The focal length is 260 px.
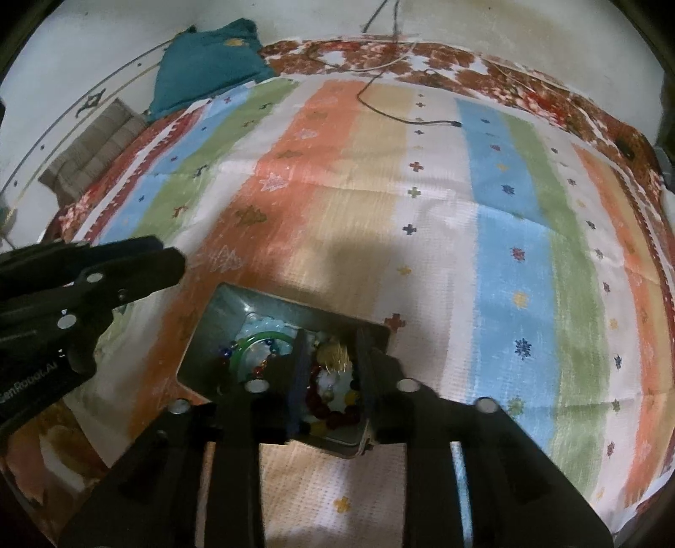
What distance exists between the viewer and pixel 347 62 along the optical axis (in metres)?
0.566

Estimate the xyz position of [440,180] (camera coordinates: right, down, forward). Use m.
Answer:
(0.140, -0.129, 0.313)

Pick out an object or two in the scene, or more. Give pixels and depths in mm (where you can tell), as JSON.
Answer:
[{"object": "green bangle", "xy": [264, 337]}, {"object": "dark red bead bracelet", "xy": [314, 398]}, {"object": "grey metal tray", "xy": [220, 312], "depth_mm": 196}]

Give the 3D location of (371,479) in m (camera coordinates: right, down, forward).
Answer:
(0.028, 0.163, 0.159)

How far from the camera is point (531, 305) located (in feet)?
0.735

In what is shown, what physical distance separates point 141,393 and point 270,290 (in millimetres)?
185

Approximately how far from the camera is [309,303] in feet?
0.812

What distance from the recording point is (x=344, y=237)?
28.3cm

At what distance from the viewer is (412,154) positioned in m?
0.345

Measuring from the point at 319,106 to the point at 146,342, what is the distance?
0.498 metres

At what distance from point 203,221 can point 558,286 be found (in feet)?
1.505

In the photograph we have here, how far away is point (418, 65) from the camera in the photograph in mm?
541

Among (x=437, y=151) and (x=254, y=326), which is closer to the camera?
(x=254, y=326)

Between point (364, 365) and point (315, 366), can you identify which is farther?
point (315, 366)

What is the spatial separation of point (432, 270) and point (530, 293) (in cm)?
12.3

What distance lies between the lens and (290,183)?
0.330 m

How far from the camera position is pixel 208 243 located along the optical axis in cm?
28.3

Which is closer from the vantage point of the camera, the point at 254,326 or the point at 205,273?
the point at 254,326
